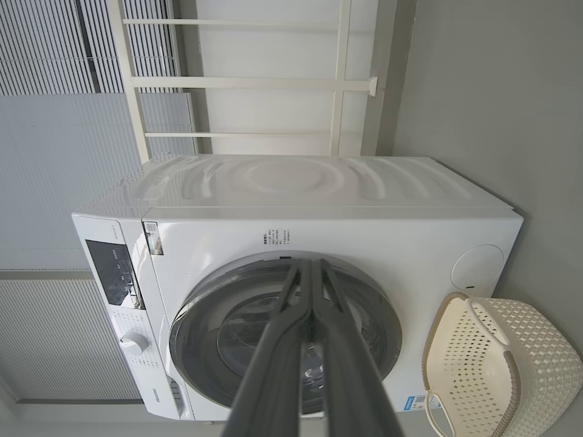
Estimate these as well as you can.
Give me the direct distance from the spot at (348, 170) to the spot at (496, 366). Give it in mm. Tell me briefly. The distance is about 527 millimeters.
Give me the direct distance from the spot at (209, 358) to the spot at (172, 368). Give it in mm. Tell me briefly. The distance is about 93 millimeters.
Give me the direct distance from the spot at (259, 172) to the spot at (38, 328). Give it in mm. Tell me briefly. The distance is about 2036 millimeters.
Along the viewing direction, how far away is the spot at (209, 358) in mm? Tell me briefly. Its depth is about 600 millimeters.
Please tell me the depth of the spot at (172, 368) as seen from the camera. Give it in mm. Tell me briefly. The camera is 626 millimeters from the spot at (172, 368).
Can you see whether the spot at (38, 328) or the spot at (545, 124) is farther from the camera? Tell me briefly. I'd go with the spot at (38, 328).
